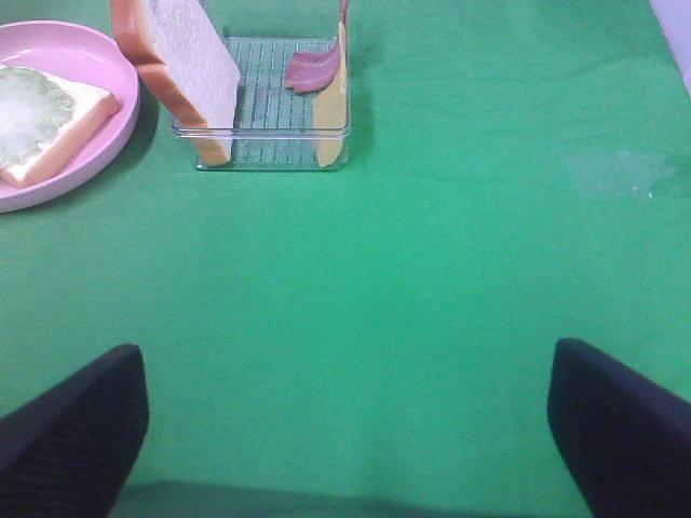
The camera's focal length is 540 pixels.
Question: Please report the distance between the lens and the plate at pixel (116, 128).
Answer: 43.9 centimeters

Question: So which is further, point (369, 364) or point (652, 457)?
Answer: Point (369, 364)

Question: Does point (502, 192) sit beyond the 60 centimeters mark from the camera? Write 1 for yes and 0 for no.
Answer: 0

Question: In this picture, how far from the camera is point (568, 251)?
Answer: 38.9 centimeters

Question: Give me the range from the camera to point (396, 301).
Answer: 36.4 centimeters

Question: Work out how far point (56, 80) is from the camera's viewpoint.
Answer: 44.5 centimeters

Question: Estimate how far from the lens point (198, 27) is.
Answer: 40.9 centimeters

